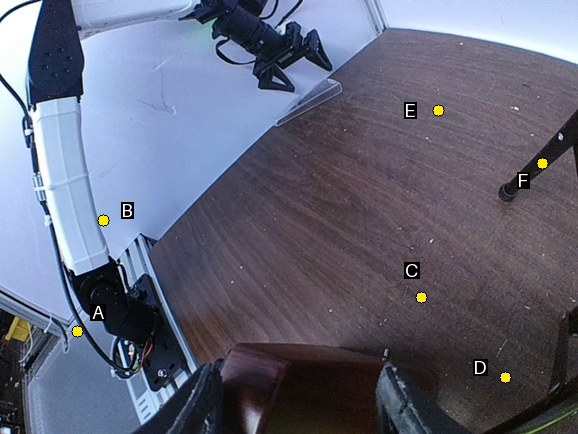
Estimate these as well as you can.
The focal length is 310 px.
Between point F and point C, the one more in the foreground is point F.
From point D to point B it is 636 millimeters.
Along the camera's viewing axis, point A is 492 millimeters out.
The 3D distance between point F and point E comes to 245 millimeters.
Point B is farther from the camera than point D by 316 millimeters.
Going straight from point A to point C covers 631 millimeters.
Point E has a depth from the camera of 387 millimeters.
